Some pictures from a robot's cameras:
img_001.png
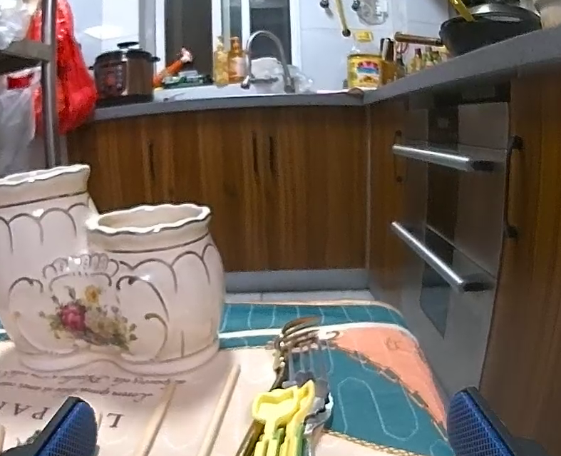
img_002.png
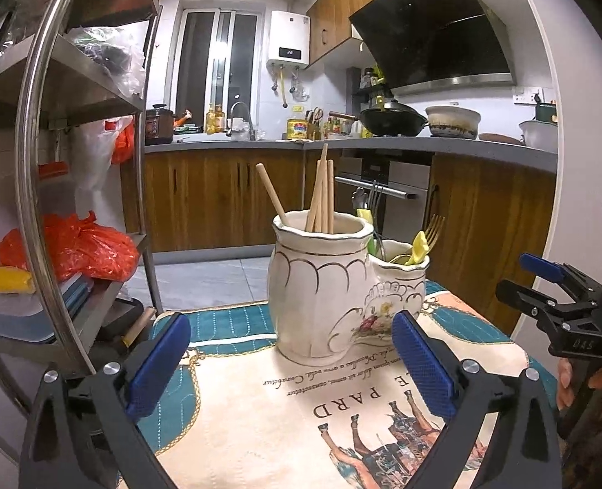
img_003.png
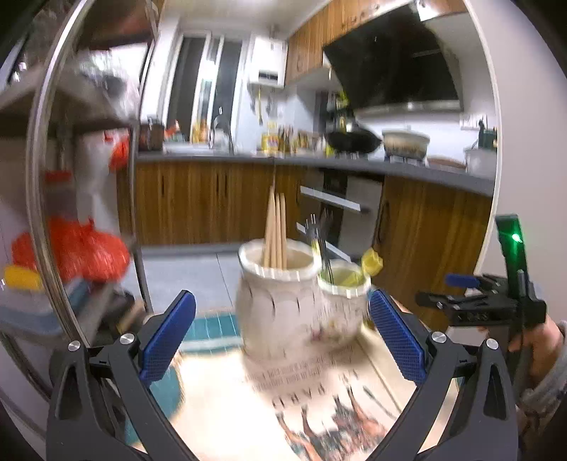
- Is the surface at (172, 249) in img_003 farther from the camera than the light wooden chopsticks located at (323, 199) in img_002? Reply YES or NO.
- YES
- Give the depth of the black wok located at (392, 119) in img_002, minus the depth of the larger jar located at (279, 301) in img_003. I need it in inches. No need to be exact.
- 34 in
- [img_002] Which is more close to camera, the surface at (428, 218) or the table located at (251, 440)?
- the table located at (251, 440)
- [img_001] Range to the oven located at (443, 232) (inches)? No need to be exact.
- approximately 36 in
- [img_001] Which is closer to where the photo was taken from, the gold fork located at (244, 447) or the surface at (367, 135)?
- the gold fork located at (244, 447)
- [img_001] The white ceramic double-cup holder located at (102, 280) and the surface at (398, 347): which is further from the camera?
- the surface at (398, 347)
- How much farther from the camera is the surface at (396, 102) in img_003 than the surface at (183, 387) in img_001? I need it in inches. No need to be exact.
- 31 in
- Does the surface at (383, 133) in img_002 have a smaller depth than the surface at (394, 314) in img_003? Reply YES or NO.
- NO
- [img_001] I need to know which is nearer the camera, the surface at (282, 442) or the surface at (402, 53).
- the surface at (282, 442)
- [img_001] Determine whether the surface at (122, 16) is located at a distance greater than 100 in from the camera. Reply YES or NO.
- NO
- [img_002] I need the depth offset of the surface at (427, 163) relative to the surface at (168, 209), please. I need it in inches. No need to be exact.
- approximately -29 in
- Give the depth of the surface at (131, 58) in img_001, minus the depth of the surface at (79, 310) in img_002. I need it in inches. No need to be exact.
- 56 in
